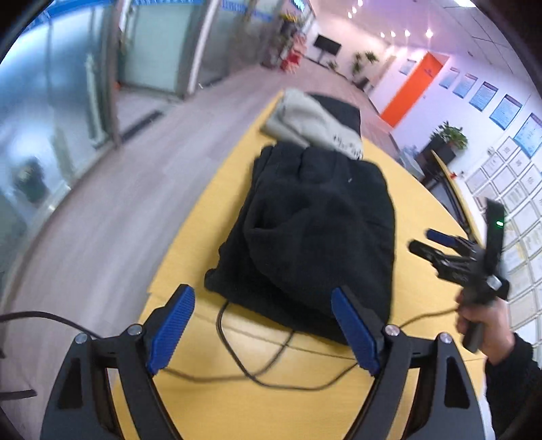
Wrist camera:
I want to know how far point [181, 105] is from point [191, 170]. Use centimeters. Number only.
101.1
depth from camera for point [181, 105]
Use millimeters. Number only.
1755
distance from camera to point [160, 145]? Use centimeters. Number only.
139.1
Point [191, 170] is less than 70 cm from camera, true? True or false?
false
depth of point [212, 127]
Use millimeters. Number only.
1702
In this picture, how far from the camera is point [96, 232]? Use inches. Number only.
36.0
